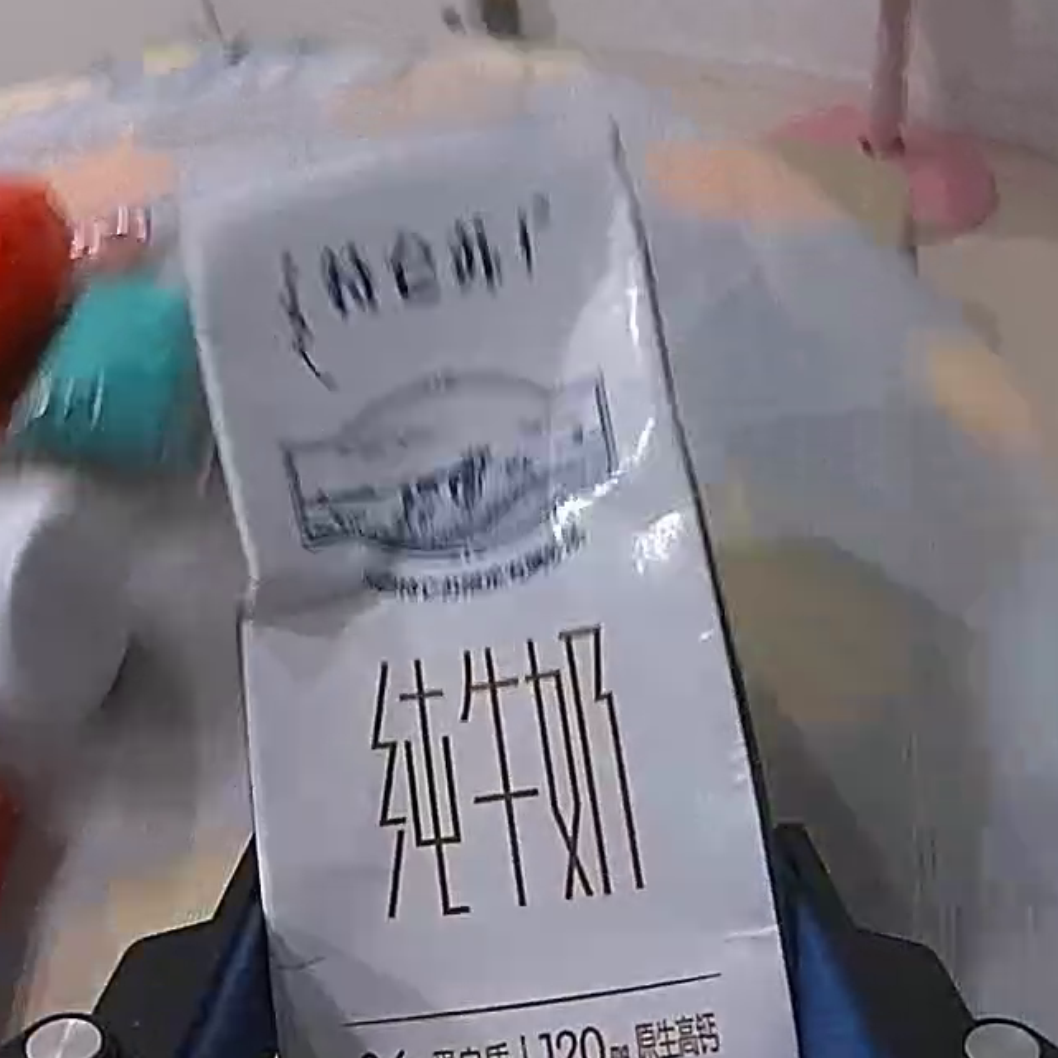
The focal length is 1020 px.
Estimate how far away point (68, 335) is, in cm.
18.9
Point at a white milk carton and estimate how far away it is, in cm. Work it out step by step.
Pixel: (476, 591)
Opposite edges: (250, 741), (737, 671)
Size in pixels = √((737 - 250)² + (741 - 671)²) = 492 px
Physical size ≈ 5.1 cm
Depth = focal length · physical size / size in pixels = 1020 · 5.1 / 492 = 10.6 cm
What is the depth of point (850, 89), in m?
1.510
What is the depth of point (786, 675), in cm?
16.3
